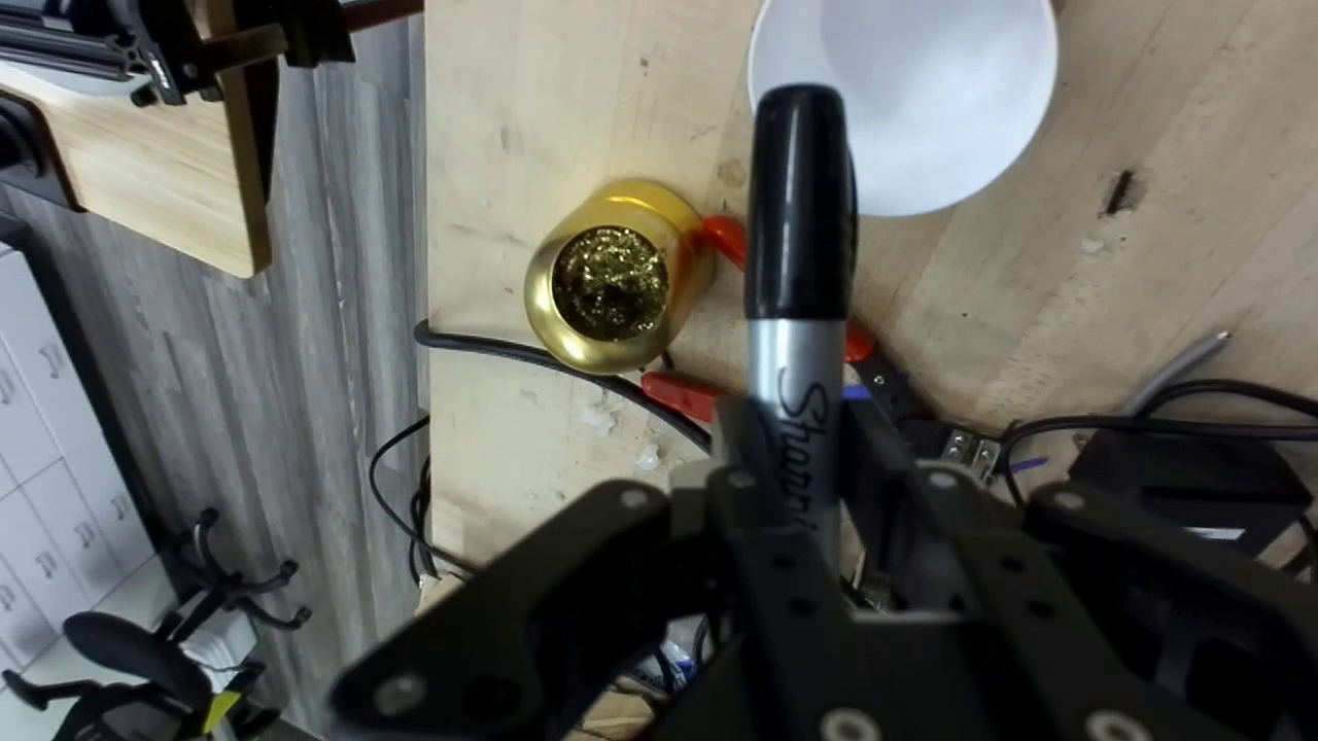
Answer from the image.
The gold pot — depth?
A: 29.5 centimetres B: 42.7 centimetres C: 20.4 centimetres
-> A
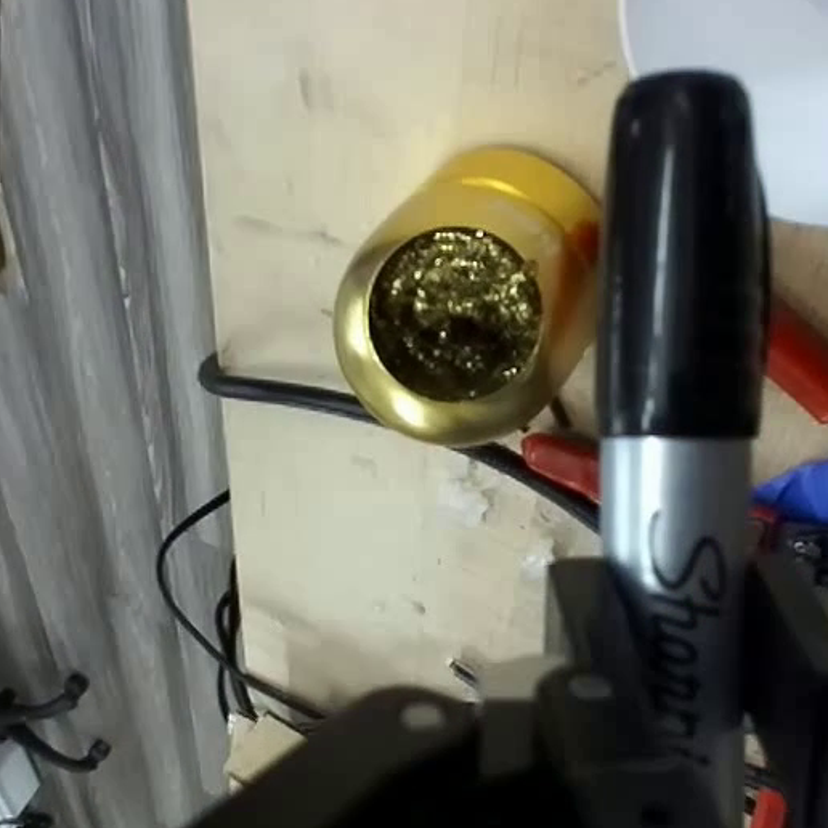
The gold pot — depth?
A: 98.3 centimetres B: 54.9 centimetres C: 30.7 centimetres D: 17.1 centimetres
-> C
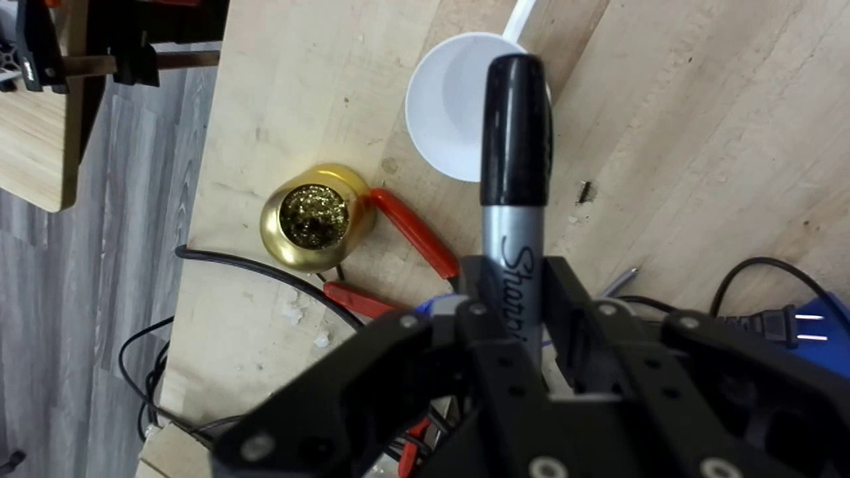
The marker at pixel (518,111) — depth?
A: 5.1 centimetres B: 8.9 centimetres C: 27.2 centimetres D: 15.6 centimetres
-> D
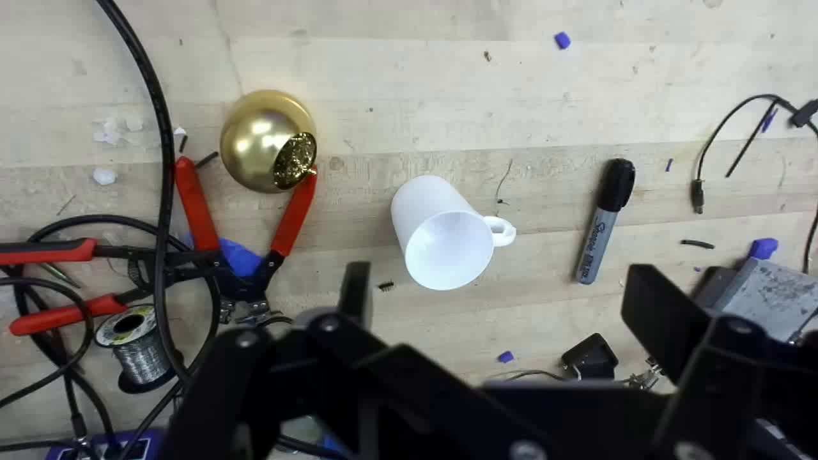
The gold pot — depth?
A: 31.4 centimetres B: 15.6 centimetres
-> A
